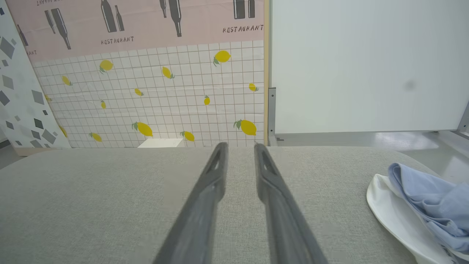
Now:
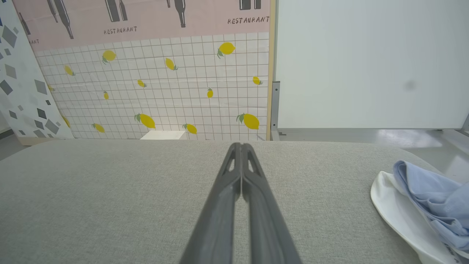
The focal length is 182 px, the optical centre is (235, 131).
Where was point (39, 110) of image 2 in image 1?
[35, 120]
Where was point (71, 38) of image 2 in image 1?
[69, 48]
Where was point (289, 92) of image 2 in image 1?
[285, 97]
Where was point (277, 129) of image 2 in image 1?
[275, 135]
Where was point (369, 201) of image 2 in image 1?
[365, 205]
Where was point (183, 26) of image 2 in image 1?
[179, 35]
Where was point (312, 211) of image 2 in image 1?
[308, 216]
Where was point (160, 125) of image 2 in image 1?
[157, 133]
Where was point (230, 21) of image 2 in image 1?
[225, 30]
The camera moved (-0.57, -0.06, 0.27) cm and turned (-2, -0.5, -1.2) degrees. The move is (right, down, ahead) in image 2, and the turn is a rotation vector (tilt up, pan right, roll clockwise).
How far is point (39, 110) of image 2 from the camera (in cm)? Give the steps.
Same point in image 1: (35, 120)
Lens distortion: too large to triangulate
Depth by eye ≈ 108.8 cm
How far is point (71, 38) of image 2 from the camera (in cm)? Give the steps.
Same point in image 1: (69, 48)
Lens distortion: too large to triangulate
Depth by eye ≈ 84.7 cm
